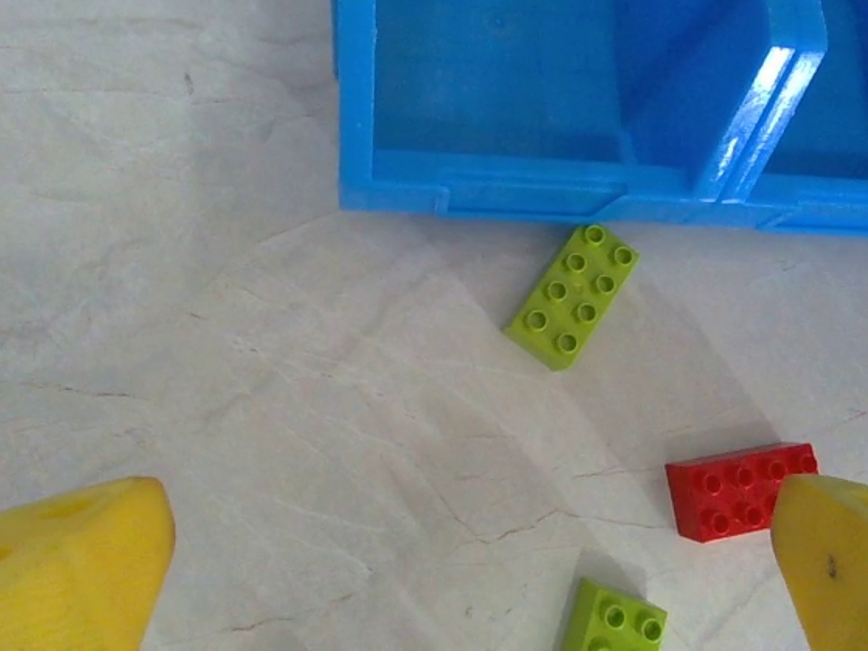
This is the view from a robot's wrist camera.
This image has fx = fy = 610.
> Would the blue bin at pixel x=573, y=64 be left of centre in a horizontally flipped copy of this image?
Yes
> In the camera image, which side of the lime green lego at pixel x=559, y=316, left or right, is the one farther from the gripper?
Right
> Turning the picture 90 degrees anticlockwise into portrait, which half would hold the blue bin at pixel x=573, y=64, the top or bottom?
Top
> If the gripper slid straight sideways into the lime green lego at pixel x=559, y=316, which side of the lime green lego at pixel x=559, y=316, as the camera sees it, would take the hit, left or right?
Left
